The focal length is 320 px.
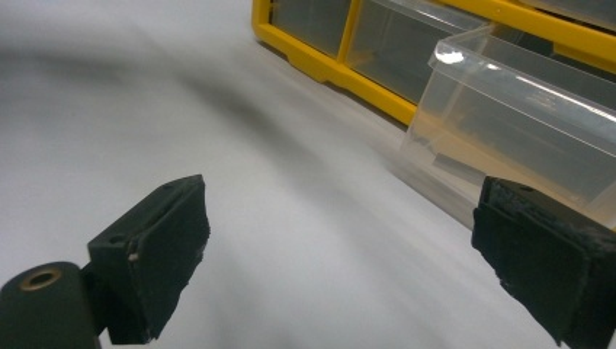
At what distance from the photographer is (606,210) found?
150 mm

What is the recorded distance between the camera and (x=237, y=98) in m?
0.287

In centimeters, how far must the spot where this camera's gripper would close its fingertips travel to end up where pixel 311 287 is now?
7.1

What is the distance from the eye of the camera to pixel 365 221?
0.661 ft

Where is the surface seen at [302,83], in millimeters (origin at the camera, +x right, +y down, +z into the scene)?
(-5, -95, 332)

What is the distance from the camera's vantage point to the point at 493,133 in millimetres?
171

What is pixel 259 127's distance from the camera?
259mm

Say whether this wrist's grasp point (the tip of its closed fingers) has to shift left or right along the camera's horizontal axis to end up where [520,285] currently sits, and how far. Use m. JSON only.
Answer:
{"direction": "right", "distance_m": 0.038}

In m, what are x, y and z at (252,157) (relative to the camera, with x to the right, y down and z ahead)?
(-0.040, -0.012, 0.229)

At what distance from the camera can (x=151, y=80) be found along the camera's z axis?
283 mm

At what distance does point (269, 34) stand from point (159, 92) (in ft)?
0.514

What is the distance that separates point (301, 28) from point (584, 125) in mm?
282

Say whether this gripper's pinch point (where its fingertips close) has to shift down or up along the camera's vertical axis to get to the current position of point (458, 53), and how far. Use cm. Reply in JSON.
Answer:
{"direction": "up", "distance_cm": 7.0}

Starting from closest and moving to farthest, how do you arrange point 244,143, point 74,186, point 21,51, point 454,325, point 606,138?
point 606,138 → point 454,325 → point 74,186 → point 244,143 → point 21,51

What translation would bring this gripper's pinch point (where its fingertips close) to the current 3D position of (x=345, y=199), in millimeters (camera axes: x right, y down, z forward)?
(17, 11, 101)

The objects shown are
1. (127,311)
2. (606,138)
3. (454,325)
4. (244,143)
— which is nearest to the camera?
(127,311)

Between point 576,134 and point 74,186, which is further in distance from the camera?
point 74,186

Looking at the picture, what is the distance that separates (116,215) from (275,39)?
27.0 centimetres

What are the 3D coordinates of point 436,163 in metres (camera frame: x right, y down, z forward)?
(0.084, -0.007, 0.205)

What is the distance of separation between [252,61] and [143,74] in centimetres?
11.4

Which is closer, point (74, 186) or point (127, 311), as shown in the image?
point (127, 311)

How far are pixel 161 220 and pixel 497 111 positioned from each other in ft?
0.553

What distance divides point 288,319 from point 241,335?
2.2cm

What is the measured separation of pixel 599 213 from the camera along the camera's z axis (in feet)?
0.500

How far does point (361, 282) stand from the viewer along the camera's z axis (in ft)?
0.551

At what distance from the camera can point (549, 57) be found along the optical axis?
20.3 centimetres
